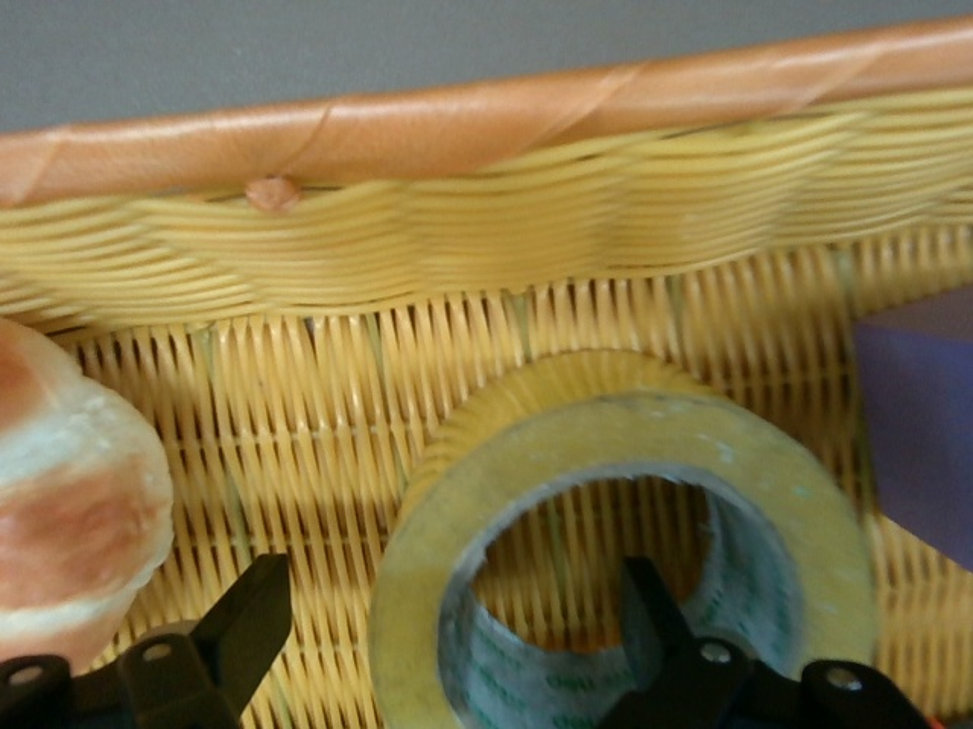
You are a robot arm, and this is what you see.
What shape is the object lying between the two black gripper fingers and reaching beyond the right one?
It is a round ring with a hole through the middle.
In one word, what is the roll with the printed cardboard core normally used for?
Sticking
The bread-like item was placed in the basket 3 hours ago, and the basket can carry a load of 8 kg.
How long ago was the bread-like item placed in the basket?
It was placed there 3 hours ago.
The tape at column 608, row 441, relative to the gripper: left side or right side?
Right.
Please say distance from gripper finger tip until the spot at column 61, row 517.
About 96 mm.
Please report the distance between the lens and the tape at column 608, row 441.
About 117 mm.
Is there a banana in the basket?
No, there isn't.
